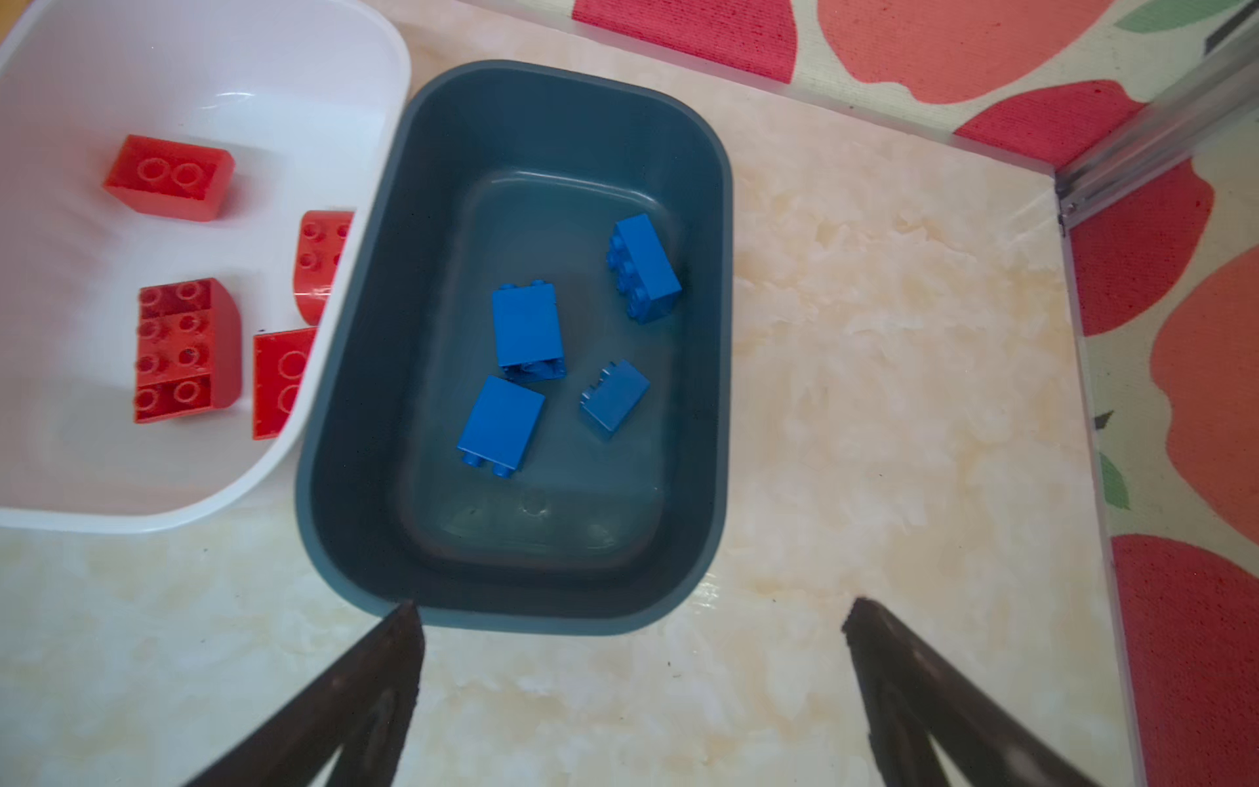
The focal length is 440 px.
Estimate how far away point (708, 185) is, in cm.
23.8
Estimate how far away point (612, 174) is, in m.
0.278
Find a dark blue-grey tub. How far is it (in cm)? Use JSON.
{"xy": [535, 154], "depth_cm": 26.8}
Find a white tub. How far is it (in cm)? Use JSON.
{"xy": [277, 80], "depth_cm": 26.1}
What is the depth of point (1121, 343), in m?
0.348
